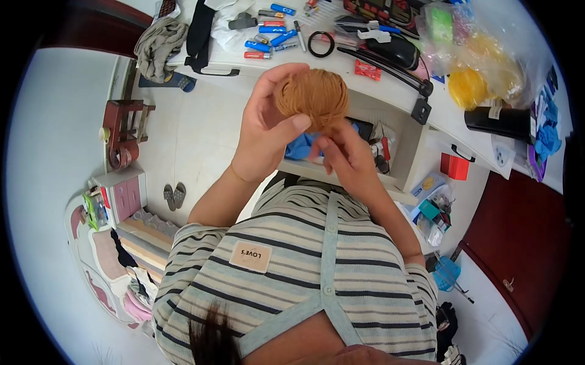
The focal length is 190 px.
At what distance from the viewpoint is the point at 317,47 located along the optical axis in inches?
10.17

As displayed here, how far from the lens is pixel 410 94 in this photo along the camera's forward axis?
27.6cm

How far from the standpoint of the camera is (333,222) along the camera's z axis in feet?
0.737

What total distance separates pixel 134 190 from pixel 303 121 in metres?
1.925

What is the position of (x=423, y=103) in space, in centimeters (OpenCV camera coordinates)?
(24.4, -14.2, 26.8)

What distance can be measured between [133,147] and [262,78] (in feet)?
6.137

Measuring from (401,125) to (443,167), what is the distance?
4.195ft

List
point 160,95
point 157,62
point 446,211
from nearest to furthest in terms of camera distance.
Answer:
point 157,62 < point 446,211 < point 160,95

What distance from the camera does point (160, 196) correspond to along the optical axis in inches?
57.43

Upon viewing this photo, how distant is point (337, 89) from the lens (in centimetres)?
13.8

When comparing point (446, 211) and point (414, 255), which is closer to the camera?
point (414, 255)

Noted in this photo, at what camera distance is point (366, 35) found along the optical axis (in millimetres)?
222

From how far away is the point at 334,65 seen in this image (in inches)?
10.86

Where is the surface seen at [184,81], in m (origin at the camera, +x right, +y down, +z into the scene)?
(-0.840, -0.749, 1.109)

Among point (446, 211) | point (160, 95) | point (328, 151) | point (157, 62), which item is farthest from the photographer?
point (160, 95)

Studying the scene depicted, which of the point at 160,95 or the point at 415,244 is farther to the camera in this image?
the point at 160,95

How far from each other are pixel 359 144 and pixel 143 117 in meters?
1.671

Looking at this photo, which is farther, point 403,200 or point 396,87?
point 403,200

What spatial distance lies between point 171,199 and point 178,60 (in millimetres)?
1531

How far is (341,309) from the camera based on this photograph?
0.148 meters

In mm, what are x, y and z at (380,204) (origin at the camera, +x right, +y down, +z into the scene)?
(124, 37, 246)

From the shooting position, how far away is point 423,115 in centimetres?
27.2

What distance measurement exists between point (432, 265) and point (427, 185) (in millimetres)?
964
